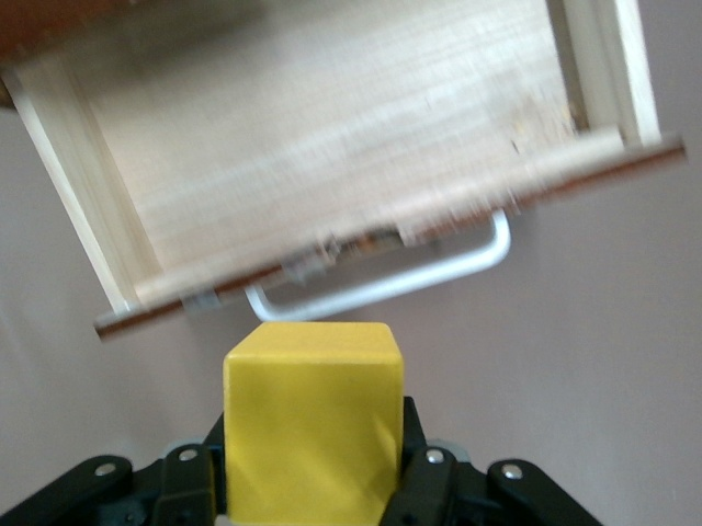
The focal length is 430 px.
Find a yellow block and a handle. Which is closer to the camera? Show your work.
Yellow block: at (313, 389), depth: about 11.4 cm
Handle: at (476, 260), depth: about 28.3 cm
Compare the depths: 11.4 < 28.3
Answer: yellow block
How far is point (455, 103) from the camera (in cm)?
26.8
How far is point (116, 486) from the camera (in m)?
0.105
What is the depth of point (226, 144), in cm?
28.2
